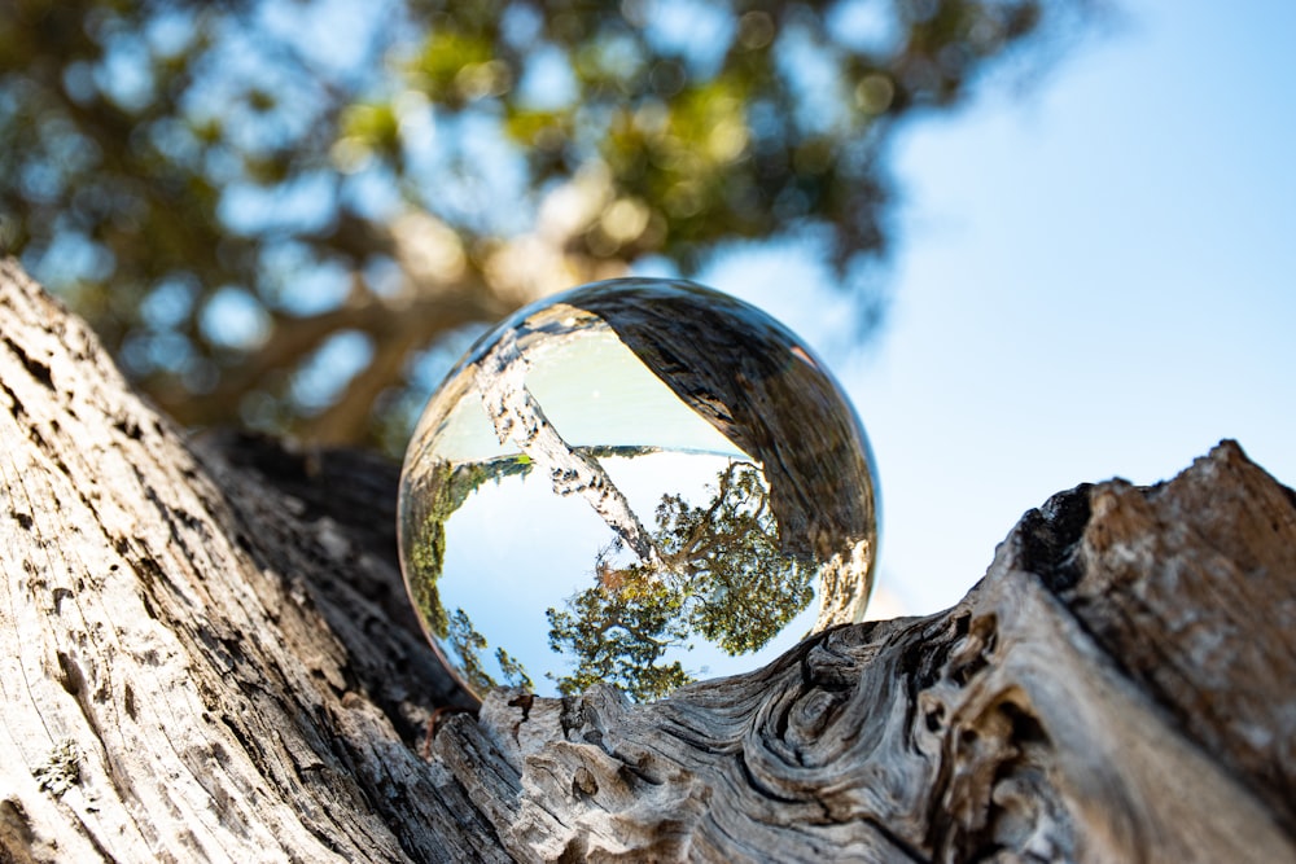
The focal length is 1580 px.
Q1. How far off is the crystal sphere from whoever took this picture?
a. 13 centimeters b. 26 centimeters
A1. b

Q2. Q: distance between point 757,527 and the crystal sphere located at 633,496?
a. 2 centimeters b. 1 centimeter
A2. a

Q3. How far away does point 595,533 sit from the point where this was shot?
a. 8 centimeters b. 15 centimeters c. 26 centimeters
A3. c

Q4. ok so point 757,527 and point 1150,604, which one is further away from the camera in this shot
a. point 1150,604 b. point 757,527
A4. b

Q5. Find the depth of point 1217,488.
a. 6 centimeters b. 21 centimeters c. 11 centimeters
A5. b

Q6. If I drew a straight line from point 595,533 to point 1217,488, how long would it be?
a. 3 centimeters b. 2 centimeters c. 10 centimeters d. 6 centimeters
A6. c

